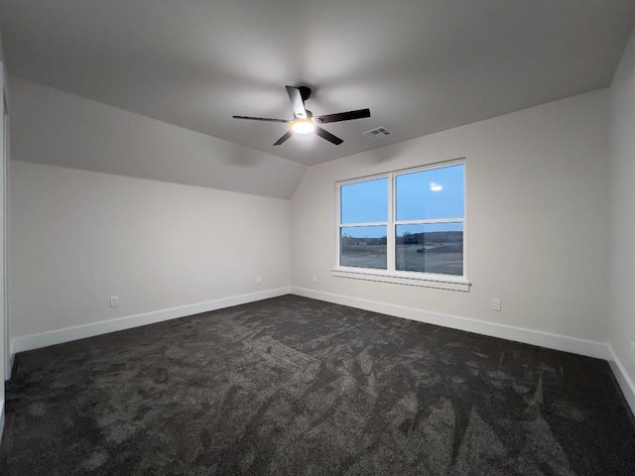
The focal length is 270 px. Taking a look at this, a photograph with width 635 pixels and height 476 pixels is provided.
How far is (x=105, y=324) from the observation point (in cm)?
342

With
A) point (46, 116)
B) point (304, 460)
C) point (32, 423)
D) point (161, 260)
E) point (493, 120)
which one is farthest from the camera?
point (161, 260)

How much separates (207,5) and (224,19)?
0.42 ft

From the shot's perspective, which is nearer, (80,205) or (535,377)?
(535,377)

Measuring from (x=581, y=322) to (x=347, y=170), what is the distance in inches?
139

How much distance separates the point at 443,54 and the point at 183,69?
6.88 feet

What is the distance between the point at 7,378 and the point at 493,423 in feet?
12.4

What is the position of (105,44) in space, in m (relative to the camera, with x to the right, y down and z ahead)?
(-1.52, -1.39, 1.94)

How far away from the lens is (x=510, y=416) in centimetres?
179

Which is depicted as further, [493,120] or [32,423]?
[493,120]

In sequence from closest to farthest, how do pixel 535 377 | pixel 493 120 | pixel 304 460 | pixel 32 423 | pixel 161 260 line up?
pixel 304 460
pixel 32 423
pixel 535 377
pixel 493 120
pixel 161 260

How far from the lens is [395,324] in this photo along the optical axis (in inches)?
145

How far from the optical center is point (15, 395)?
206cm

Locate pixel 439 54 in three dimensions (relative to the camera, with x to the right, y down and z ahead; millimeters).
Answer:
(938, -1420, 2082)

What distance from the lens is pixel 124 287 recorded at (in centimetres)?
362

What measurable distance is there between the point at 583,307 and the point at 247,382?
10.9 feet

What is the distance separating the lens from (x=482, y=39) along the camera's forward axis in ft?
6.31

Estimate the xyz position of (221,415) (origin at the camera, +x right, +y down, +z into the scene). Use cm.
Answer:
(-65, 120, 183)

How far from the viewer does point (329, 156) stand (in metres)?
4.63

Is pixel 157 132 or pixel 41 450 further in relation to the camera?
pixel 157 132

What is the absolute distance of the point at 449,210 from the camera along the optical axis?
144 inches

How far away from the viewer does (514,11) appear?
169cm

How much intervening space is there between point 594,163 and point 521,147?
644 millimetres
